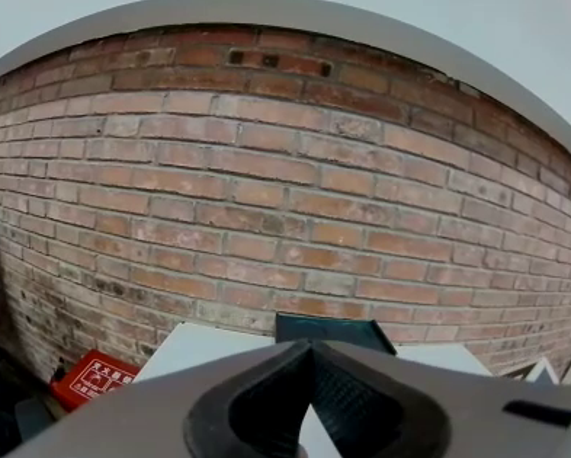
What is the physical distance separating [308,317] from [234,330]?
18.9 centimetres

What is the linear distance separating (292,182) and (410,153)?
0.272 m

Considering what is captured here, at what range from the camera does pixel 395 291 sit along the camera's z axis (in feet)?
1.572

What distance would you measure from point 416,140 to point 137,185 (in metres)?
0.652

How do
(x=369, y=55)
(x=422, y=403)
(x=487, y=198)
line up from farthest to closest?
(x=487, y=198)
(x=369, y=55)
(x=422, y=403)

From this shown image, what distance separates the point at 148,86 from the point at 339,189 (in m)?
0.513

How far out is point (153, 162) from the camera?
0.463 m

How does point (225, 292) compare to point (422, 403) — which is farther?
point (225, 292)

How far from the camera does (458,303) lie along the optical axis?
477mm

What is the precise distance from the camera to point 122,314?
53.1 cm

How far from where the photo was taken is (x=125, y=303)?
523 millimetres

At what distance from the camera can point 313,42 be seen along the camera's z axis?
0.398m

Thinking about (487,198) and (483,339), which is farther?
(483,339)

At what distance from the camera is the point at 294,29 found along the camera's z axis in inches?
15.52

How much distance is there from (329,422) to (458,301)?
1.996 ft

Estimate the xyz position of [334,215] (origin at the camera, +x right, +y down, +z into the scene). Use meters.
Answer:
(0.105, -0.028, 0.459)

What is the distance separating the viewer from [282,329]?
1.449 ft

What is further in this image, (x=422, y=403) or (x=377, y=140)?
(x=377, y=140)

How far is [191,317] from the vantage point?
0.516 meters

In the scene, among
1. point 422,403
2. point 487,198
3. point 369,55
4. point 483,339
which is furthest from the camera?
point 483,339

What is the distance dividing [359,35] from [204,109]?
1.166 ft

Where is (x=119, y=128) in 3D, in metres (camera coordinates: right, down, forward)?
(-0.412, -0.245, 0.455)

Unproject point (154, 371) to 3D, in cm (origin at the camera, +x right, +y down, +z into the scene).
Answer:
(-25.2, 26.5, 34.3)
